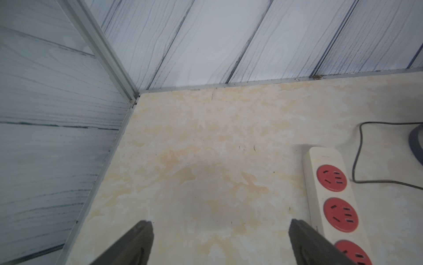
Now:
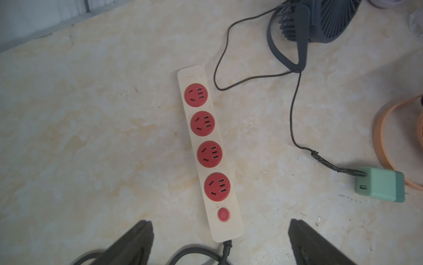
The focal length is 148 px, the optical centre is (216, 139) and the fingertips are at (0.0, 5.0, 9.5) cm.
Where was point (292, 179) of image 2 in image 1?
out of view
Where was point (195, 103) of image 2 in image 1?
[331, 187]
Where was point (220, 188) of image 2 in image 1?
out of view
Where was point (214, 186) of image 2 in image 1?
out of view
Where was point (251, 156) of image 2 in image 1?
out of view
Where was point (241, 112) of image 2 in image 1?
[382, 218]
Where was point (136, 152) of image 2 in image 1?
[241, 210]
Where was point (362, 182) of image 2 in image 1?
out of view
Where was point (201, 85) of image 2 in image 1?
[339, 170]
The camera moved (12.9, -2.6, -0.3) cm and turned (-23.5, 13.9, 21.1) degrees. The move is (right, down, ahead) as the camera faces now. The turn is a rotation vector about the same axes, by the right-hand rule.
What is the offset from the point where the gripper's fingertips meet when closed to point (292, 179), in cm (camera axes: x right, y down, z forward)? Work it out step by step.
Same point in image 1: out of view, so can't triangulate
Estimated depth ≈ 23.4 cm
Right of the camera ≈ 12.0 cm
Down from the camera ≈ 5.8 cm
From the fingertips = (right, down, depth) − fingertips = (12.0, 5.8, 23.4) − (0.0, 5.0, 9.5) = (12.0, 0.8, 13.9) cm
Is that point where the fingertips would close? no
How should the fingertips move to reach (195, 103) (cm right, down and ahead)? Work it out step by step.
Same point in image 1: (331, 187)
Lens distortion: small
Without the rotation = (331, 187) rotated by (23.5, -13.9, -21.1) degrees = (280, 91)
Disparity in x = 280 − 195 = 85 px
Pixels from centre = 280 − 216 = 64 px
Depth = (focal length × move right − pixels from centre × move ahead) ÷ disparity = (148 × 12.9 − 64 × (-0.3)) ÷ 85 = (1909.2 − (-19.2)) ÷ 85 = 1928.4 ÷ 85 = 22.7 cm
Right of the camera ≈ -3.1 cm
Down from the camera ≈ -5.2 cm
From the fingertips = (right, down, depth) − fingertips = (-3.1, -5.2, 22.7) − (0.0, 5.0, 9.5) = (-3.1, -10.2, 13.2) cm
Is that point where the fingertips would close? no
